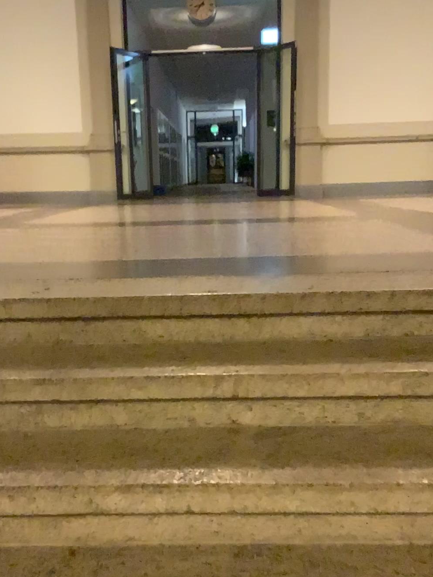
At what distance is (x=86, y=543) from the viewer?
1515mm

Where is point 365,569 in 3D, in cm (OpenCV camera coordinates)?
(30, 57, 141)

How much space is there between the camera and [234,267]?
8.19 feet

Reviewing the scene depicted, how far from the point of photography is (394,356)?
196cm

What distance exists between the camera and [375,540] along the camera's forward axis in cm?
151

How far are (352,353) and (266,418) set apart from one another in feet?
1.15

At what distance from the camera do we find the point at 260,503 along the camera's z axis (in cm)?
150

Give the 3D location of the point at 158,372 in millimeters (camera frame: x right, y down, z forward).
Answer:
(-152, 220, 1819)

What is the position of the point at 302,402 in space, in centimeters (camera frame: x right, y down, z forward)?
(22, 30, 182)

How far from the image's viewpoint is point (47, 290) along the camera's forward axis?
218cm

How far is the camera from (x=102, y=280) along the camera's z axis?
2.26 metres

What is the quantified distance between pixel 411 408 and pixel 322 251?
1.38 metres

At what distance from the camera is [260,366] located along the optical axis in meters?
1.84

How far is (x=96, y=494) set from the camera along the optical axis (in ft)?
4.93

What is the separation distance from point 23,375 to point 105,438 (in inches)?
10.9
